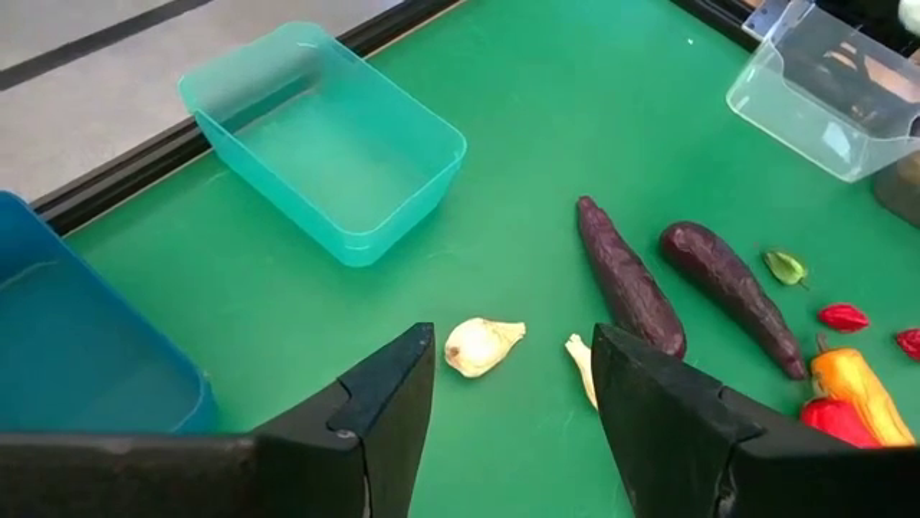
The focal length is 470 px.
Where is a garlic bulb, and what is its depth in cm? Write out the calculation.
Position in the image: (483, 338)
Edges: (455, 367), (499, 322)
Size in the image = sqrt((499 - 455)^2 + (367 - 322)^2) = 63 px
Actual size ≈ 4.4 cm
Depth = focal length * actual size / size in the image = 470 * 4.4 / 63 = 32.8 cm
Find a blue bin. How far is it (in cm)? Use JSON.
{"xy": [97, 376], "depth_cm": 27.9}
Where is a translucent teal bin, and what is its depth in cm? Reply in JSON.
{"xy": [327, 137], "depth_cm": 40.1}
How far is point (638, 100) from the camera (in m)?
0.523
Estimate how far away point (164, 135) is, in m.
0.346
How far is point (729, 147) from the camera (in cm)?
51.7
